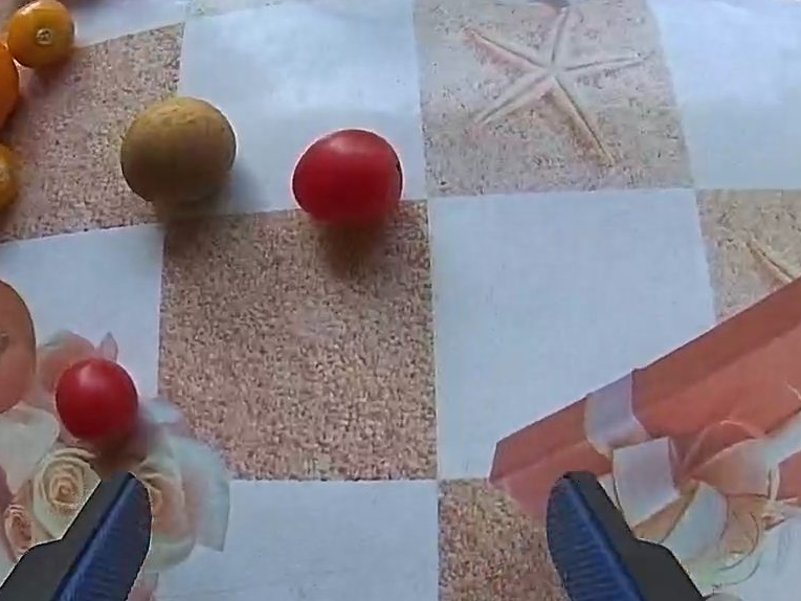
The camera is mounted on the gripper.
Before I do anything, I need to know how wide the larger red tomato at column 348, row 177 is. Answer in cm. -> 2.4 centimeters
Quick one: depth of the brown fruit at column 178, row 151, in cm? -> 13.6 centimeters
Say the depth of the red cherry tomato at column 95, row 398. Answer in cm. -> 13.5 centimeters
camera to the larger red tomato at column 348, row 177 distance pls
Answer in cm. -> 13.2 centimeters
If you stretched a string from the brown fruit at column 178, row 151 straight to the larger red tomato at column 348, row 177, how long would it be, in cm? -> 3.9 centimeters
